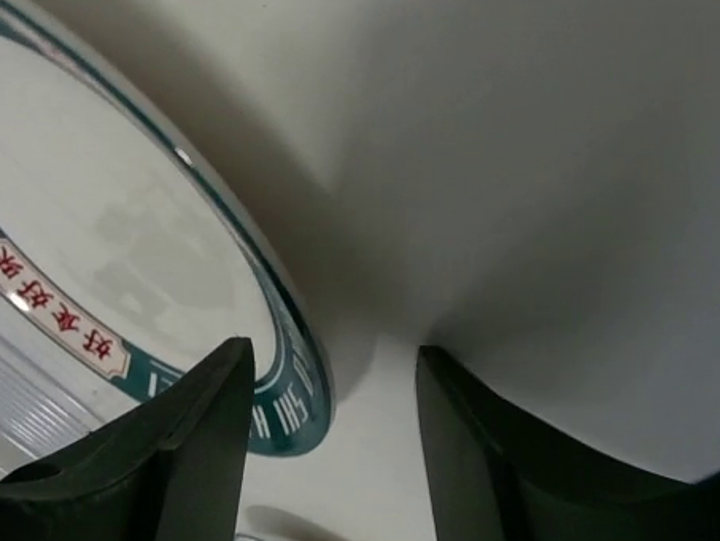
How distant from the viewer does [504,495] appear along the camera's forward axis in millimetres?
74

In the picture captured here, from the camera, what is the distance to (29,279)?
235 millimetres

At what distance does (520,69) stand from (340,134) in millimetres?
36

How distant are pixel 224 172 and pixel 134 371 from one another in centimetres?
13.6

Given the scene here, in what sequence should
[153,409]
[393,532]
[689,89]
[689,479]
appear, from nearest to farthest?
[689,89] < [153,409] < [689,479] < [393,532]

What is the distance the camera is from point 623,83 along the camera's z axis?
0.254 feet

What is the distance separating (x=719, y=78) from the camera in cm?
7.2

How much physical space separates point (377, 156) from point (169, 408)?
0.05 m

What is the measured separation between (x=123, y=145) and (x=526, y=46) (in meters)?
0.10

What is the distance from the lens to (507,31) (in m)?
0.08

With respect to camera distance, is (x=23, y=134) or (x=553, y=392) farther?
(x=23, y=134)

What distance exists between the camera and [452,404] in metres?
0.10

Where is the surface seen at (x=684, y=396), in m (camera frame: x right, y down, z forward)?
(0.057, 0.022, 0.111)

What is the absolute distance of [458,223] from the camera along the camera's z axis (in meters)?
0.11

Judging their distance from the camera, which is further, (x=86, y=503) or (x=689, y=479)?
(x=689, y=479)

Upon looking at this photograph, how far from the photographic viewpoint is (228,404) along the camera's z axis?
0.386ft

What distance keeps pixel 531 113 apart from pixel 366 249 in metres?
0.05

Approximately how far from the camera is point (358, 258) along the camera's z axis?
0.13 metres

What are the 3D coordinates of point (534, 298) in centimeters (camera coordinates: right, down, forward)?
(3.1, 0.5, 11.3)

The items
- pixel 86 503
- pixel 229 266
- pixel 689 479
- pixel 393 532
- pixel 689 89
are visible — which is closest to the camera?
pixel 86 503

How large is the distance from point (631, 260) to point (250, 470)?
0.812 feet

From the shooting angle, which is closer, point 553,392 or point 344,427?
point 553,392

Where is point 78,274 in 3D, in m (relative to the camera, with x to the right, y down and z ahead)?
(-0.098, 0.001, 0.215)
